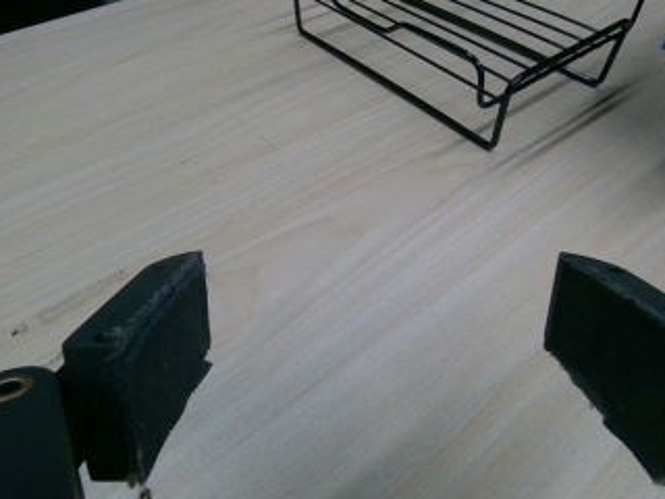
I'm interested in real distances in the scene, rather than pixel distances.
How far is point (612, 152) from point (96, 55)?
364 mm

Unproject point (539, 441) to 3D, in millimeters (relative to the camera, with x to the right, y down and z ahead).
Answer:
(73, 68, 157)

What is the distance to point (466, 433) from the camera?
0.527 ft

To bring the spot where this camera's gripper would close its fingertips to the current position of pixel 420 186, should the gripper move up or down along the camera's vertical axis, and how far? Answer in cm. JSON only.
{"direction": "up", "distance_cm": 4.1}

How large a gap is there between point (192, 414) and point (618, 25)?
30.7cm

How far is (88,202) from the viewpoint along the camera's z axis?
0.244m

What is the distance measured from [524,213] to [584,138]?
78mm

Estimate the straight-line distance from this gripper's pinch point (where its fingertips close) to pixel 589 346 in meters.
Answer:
0.049

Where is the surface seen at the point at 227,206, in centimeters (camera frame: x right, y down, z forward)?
(-5.5, -2.2, 23.8)

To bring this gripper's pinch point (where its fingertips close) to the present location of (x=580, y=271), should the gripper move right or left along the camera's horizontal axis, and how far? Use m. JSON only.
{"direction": "right", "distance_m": 0.036}

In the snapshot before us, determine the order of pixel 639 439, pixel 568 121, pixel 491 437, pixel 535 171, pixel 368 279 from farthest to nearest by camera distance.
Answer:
pixel 568 121 > pixel 535 171 > pixel 368 279 > pixel 491 437 > pixel 639 439

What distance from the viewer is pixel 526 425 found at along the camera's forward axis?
16.1 centimetres

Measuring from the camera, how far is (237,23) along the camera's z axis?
36.8cm

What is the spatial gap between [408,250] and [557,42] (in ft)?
0.761

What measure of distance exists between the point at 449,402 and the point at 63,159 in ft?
0.827

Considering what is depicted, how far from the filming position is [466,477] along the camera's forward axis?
15.2 centimetres

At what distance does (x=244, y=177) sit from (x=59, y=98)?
0.535ft

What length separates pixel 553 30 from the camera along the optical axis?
335 millimetres

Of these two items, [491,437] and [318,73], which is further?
[318,73]

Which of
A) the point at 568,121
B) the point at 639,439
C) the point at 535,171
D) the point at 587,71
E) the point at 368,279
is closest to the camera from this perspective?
the point at 639,439

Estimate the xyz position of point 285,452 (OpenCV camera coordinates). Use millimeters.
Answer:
(-16, 72, 160)

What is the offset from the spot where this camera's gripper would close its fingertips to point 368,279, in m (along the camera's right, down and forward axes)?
(0.005, 0.006, 0.091)

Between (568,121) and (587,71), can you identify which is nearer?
(568,121)

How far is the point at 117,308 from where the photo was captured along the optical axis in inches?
2.92

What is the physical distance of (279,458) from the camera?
15.9 cm

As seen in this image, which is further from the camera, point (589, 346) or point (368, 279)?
point (368, 279)

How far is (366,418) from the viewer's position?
6.52 inches
